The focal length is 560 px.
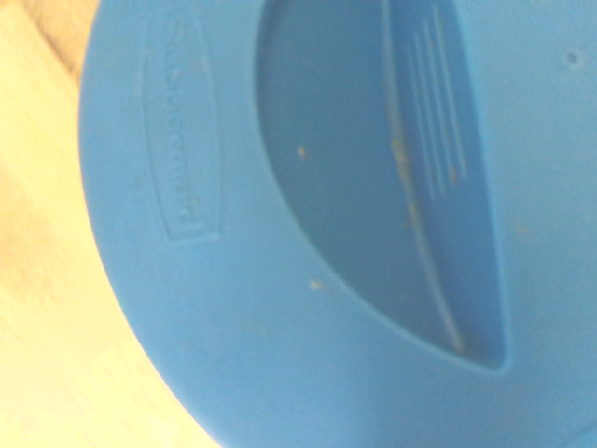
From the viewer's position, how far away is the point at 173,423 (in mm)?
410

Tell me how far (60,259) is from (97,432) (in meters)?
0.13

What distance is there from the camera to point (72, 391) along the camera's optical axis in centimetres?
39.0

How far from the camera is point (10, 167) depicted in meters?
0.33

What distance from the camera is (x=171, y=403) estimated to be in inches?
16.06

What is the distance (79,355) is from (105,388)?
30mm

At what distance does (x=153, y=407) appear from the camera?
40.2cm

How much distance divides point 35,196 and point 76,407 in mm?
153

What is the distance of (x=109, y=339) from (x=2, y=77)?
0.577 feet

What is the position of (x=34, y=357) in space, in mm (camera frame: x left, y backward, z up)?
(177, -380, -92)

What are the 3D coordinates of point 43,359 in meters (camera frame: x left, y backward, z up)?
(0.171, -0.382, -0.094)

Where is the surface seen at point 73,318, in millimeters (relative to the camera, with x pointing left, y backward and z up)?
(148, -373, -65)

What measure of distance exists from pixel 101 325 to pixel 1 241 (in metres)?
0.08

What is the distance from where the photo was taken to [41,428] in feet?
1.31

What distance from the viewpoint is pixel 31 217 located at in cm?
34.7

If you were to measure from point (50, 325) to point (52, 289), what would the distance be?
2.6 cm

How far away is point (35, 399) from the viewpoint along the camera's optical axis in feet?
1.29

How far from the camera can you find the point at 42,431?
0.40 meters
